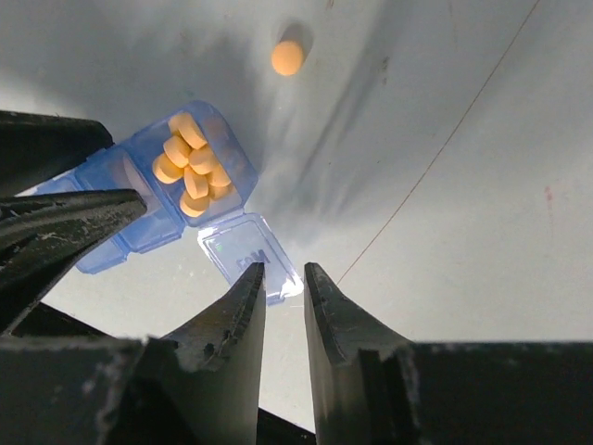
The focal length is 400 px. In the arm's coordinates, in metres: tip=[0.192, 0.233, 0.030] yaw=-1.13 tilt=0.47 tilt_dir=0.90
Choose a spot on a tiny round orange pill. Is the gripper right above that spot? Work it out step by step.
Tiny round orange pill: pixel (289, 53)
Spot straight below the gripper: (294, 245)
Offset right in the picture ≈ 0.000 m
Offset up in the picture ≈ 0.074 m
Picture right, in the arm's axes = (cos(yaw), sin(yaw)) = (cos(-1.13), sin(-1.13)) = (0.427, -0.904)
Picture up, in the arm's axes = (-sin(yaw), cos(yaw)) = (0.904, 0.427)
Move = offset right · picture right + offset up · picture up = 0.000 · (0.427, -0.904) + 0.074 · (0.904, 0.427) = (0.067, 0.032) m
New position = tip + move = (0.192, 0.233) + (0.067, 0.032) = (0.259, 0.265) m
Distance to move = √(0.067² + 0.032²) = 0.074 m
Lined up (within 0.02 m)? 0.074 ≥ 0.02, so no
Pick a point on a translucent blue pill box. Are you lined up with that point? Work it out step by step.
Translucent blue pill box: pixel (237, 240)
Spot straight below the gripper: (294, 245)
Offset right in the picture ≈ -0.019 m
Offset up in the picture ≈ 0.008 m
Picture right, in the arm's axes = (cos(yaw), sin(yaw)) = (cos(-1.13), sin(-1.13)) = (0.427, -0.904)
Picture up, in the arm's axes = (-sin(yaw), cos(yaw)) = (0.904, 0.427)
Move = offset right · picture right + offset up · picture up = -0.019 · (0.427, -0.904) + 0.008 · (0.904, 0.427) = (-0.001, 0.021) m
New position = tip + move = (0.192, 0.233) + (-0.001, 0.021) = (0.191, 0.254) m
Distance to move = √((-0.001)² + 0.021²) = 0.021 m
Lined up (within 0.02 m)? 0.021 ≥ 0.02, so no
